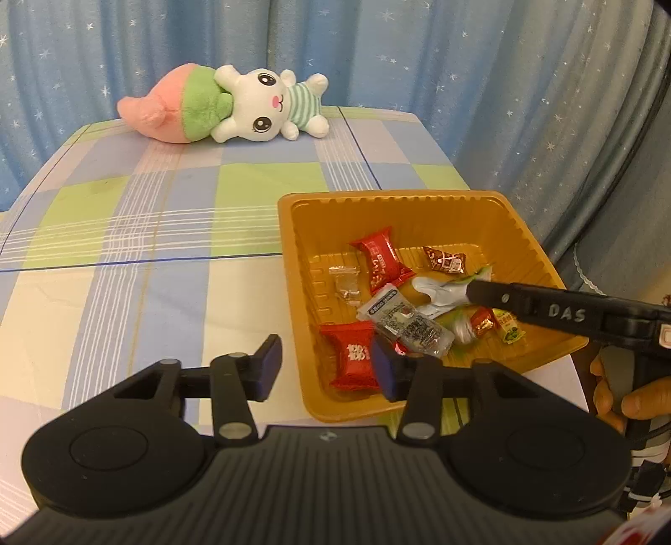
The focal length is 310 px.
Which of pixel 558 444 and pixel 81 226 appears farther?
pixel 81 226

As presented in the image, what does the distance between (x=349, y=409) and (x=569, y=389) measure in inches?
10.60

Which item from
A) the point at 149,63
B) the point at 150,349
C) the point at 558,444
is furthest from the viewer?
the point at 149,63

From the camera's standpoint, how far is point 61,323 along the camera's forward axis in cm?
24.5

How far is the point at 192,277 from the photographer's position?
305mm

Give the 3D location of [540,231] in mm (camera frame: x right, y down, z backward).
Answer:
(883, -144, -1082)

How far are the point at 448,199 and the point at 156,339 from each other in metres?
0.34

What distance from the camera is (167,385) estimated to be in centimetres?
7.6

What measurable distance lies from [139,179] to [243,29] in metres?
0.36

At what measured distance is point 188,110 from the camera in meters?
0.39

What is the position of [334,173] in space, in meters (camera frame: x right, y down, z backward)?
(0.008, -0.133, -0.440)

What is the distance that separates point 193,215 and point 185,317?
143mm

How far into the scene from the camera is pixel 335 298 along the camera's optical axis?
12.06 inches

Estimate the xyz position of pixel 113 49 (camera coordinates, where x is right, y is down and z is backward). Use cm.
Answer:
(-48.8, -49.2, -45.2)

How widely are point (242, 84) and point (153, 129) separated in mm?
160

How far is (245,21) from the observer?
0.46 meters

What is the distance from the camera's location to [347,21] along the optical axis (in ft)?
1.76

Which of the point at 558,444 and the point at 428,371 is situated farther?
the point at 428,371

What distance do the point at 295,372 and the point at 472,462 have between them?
0.22 metres

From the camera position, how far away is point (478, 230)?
36.2 cm

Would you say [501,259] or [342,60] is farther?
[342,60]

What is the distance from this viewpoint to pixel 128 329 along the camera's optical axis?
25.8 cm

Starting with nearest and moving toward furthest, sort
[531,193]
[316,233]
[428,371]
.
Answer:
[428,371] → [316,233] → [531,193]
